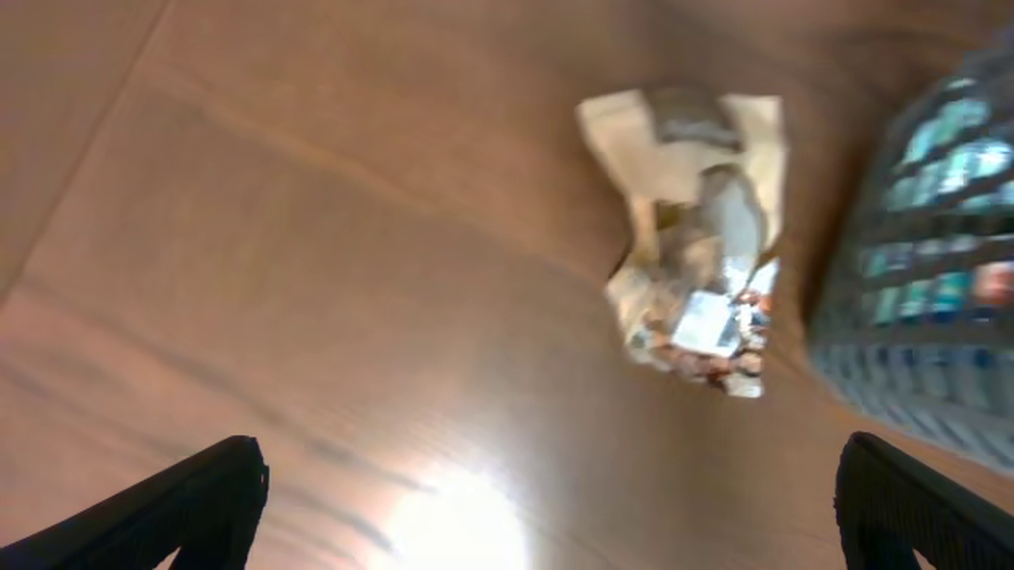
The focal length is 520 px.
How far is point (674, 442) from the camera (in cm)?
37.4
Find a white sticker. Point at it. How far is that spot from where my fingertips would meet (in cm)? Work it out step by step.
Where the fingertips would meet: at (505, 466), depth ≈ 9.5 cm
White sticker: at (705, 334), depth ≈ 35.5 cm
Forward = object depth − fingertip depth = 35.5 − 9.5 = 26.0 cm
Right of the fingertips ≈ 13.6 cm
Down from the fingertips ≈ 0.1 cm
Straight-line distance = √(forward² + right² + down²) = √(26.0² + 13.6² + 0.1²) = 29.3 cm
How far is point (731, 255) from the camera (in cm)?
36.6
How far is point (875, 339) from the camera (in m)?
0.265
